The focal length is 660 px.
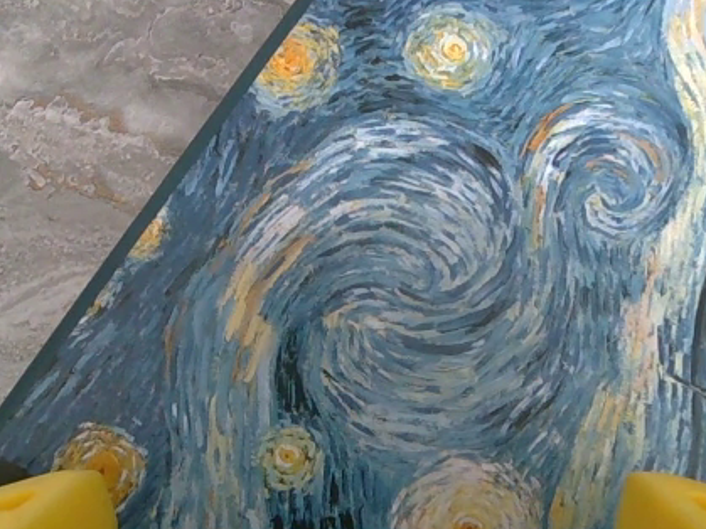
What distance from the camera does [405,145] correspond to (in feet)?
0.344

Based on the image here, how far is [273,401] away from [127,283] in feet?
0.092

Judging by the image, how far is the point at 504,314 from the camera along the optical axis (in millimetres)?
103

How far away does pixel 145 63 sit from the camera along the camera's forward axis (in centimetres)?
18.1

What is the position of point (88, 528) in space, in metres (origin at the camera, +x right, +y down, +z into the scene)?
(-0.035, 0.035, 0.087)

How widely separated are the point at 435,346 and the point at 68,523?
0.183 feet

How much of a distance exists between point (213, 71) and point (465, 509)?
0.442 feet

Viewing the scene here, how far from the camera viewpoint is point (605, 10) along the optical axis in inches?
4.40

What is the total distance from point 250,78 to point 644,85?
66 millimetres

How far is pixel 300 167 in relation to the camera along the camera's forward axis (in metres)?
0.103

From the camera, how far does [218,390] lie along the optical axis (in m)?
0.097

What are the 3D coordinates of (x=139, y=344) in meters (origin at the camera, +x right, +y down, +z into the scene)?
(-0.031, 0.012, 0.097)

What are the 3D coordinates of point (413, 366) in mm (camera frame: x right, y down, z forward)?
(9, 16, 101)

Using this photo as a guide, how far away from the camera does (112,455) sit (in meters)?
0.095

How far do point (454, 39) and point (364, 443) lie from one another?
6.6cm

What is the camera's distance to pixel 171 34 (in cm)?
18.3

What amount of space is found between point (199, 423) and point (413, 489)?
0.033 m

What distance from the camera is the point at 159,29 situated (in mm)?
182
